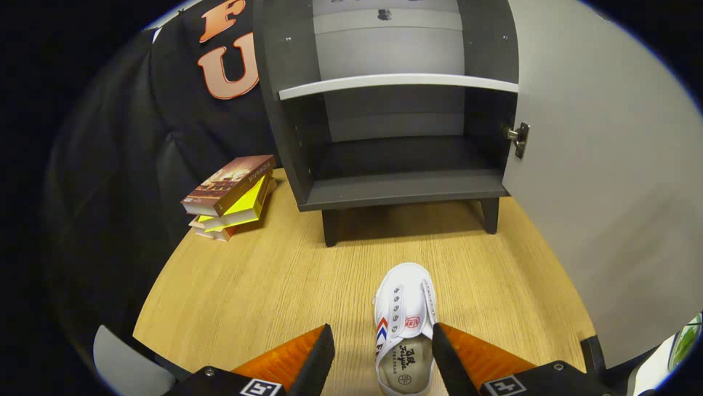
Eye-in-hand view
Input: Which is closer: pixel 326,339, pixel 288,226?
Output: Pixel 326,339.
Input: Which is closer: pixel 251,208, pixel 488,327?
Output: Pixel 488,327.
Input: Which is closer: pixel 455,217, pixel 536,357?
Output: Pixel 536,357.
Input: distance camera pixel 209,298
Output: 357 millimetres.
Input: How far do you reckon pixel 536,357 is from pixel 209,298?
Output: 548 millimetres.
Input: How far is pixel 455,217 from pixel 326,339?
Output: 393 millimetres.
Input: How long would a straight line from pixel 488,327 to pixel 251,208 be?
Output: 490 millimetres.
